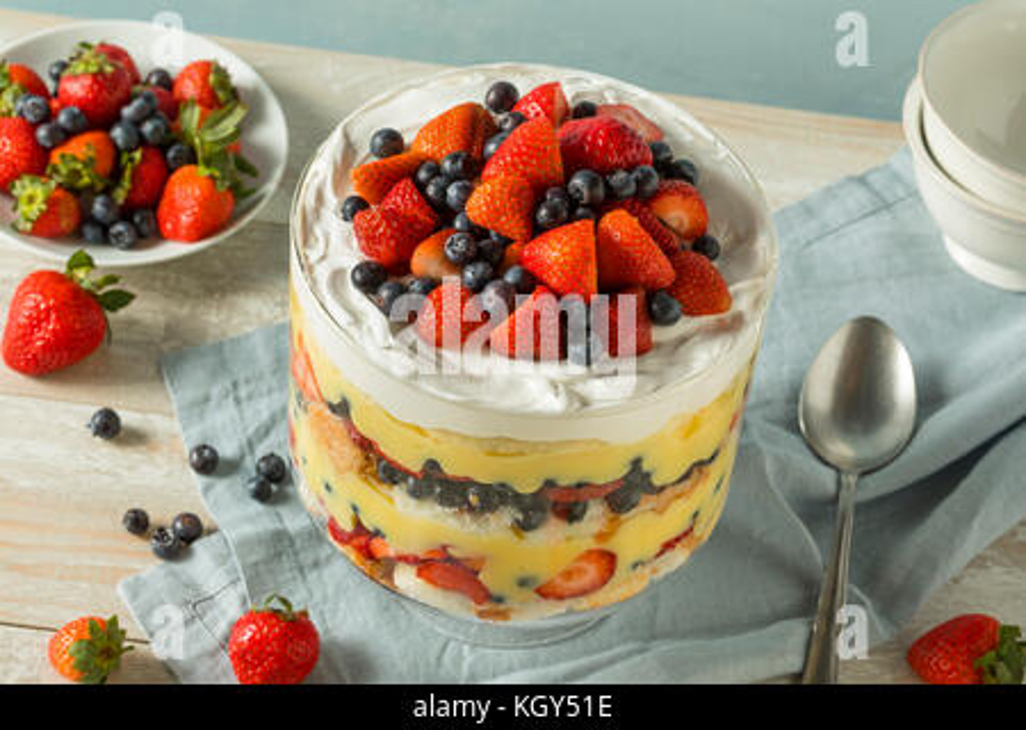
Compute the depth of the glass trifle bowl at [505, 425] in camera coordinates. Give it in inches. It's 29.6in away.
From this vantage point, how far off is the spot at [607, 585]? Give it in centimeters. Close to 82.9cm.
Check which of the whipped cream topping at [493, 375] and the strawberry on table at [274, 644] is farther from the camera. The strawberry on table, it's more distant.
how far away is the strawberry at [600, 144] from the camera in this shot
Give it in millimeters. Roughly 800mm from the viewpoint.
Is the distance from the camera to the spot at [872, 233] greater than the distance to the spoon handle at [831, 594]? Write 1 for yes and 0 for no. 1
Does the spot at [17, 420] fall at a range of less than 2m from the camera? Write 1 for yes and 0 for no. 1
